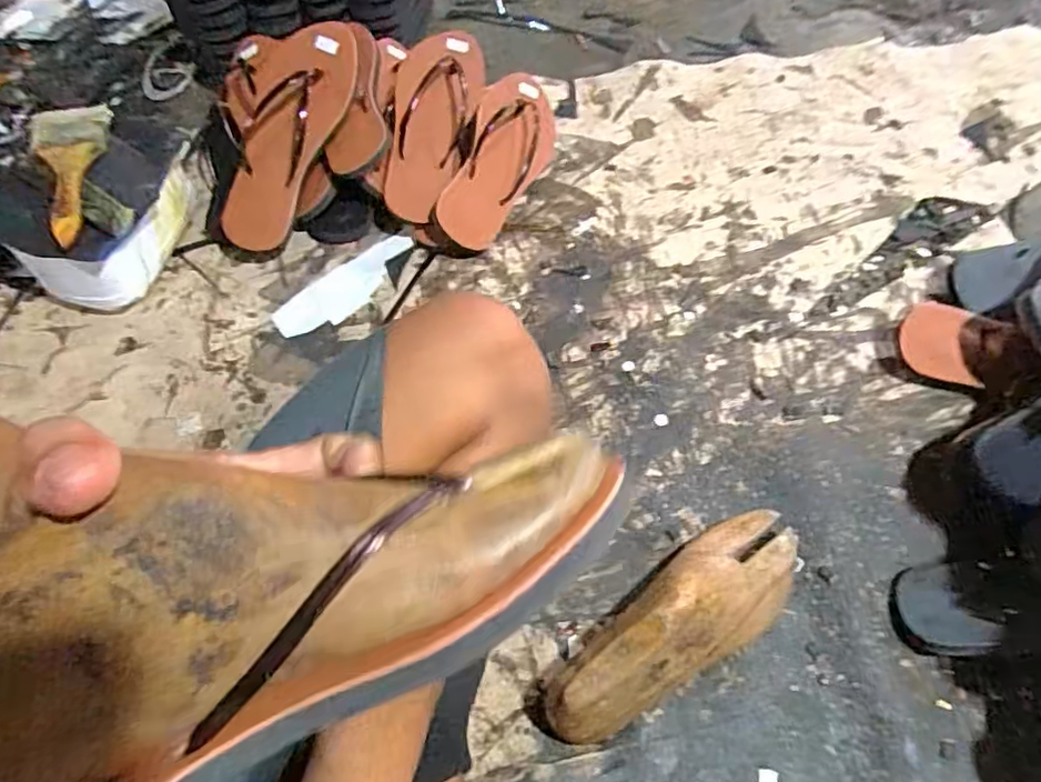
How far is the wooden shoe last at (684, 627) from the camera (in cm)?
51.3
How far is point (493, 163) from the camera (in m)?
0.752
